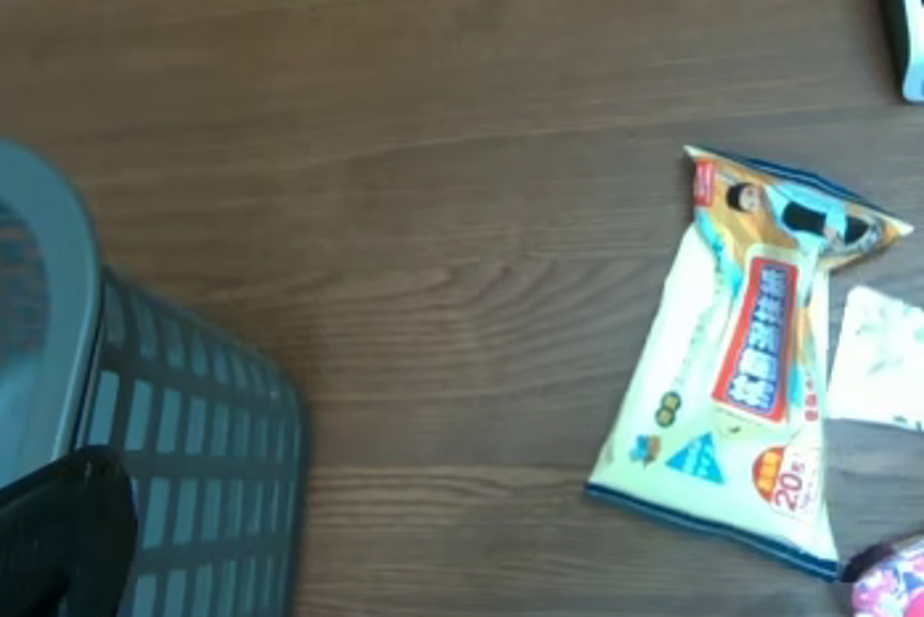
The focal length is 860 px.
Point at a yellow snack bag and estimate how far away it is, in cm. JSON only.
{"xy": [713, 446], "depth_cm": 46.5}
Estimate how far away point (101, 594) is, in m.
0.090
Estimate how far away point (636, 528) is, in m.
0.492
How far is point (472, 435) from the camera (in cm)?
52.4
